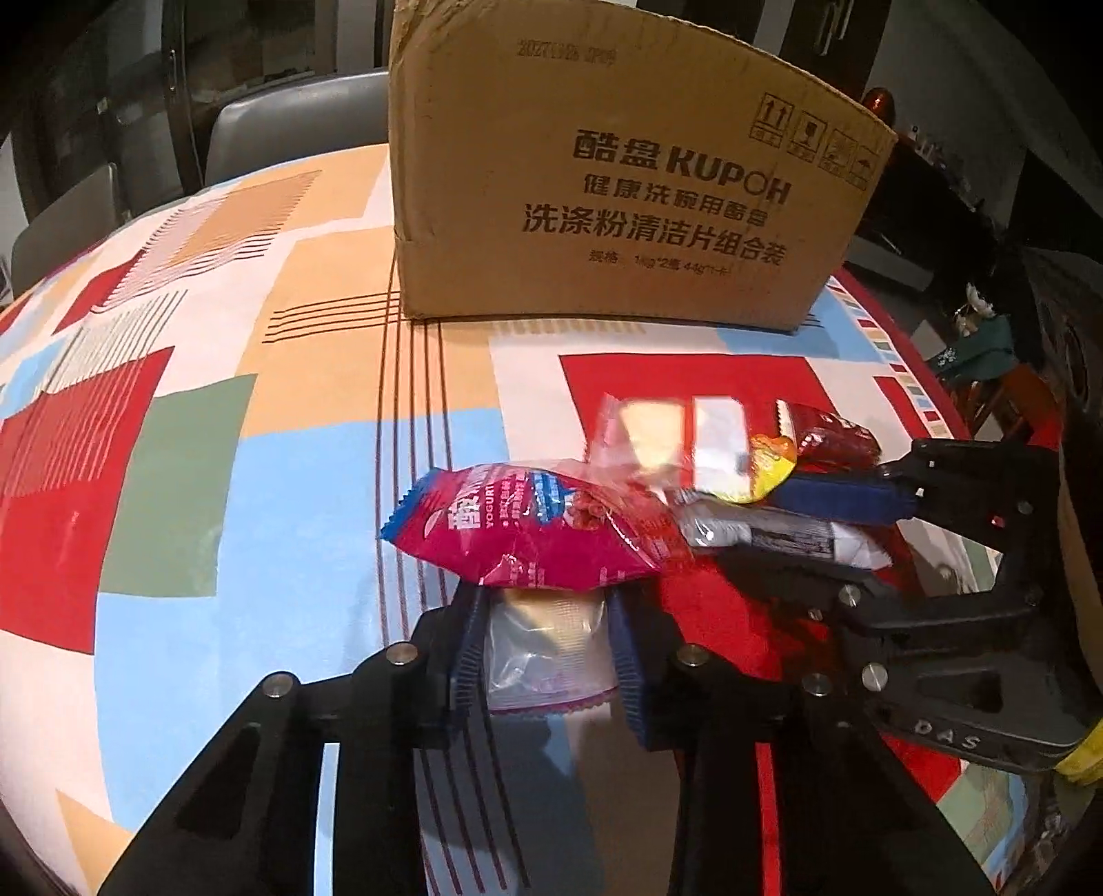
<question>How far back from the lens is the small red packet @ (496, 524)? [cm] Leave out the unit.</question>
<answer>9.9</answer>
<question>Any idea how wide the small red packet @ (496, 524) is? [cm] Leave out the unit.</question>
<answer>3.0</answer>
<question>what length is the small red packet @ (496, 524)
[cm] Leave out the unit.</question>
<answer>7.8</answer>
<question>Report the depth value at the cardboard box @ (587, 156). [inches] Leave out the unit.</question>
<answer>5.0</answer>
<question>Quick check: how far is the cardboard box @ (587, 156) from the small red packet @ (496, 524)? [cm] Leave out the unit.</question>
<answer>13.4</answer>
